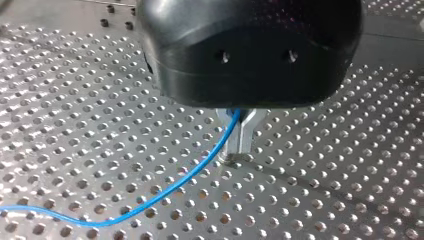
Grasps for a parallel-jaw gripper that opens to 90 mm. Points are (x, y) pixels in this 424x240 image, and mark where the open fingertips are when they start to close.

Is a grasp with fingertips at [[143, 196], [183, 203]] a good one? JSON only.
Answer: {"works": false, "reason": "finger_hits_object"}

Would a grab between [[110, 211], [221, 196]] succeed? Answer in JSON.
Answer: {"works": true}

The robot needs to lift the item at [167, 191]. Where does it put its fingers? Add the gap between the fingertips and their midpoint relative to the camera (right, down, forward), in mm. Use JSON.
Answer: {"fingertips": [[158, 184], [163, 218]], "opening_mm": 30, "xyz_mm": [-43, 60, 247]}

